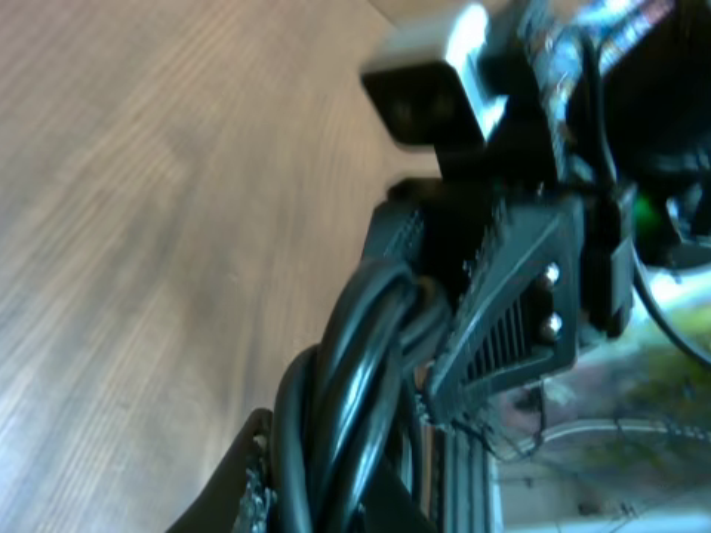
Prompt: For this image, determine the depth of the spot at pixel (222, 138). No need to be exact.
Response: About 43 cm

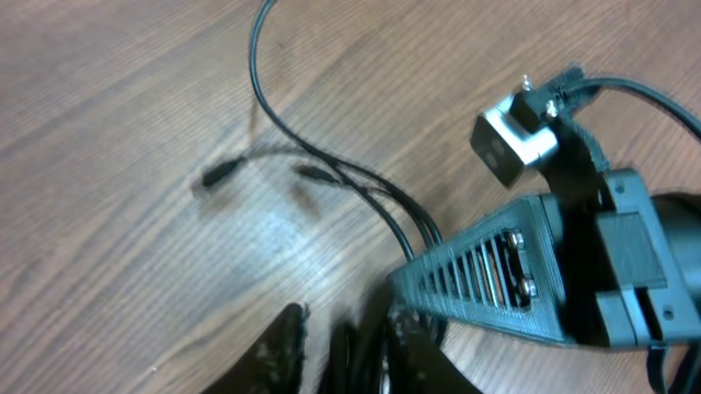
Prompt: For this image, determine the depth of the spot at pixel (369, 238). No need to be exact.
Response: About 33 cm

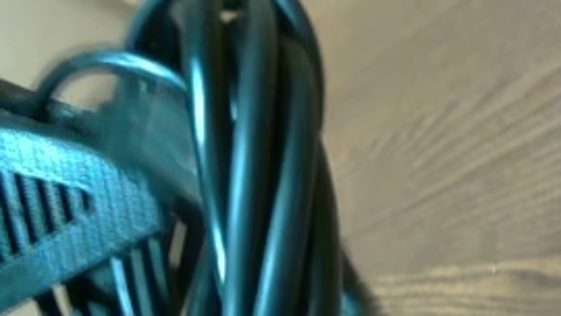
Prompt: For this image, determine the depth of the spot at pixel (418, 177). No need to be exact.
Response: About 47 cm

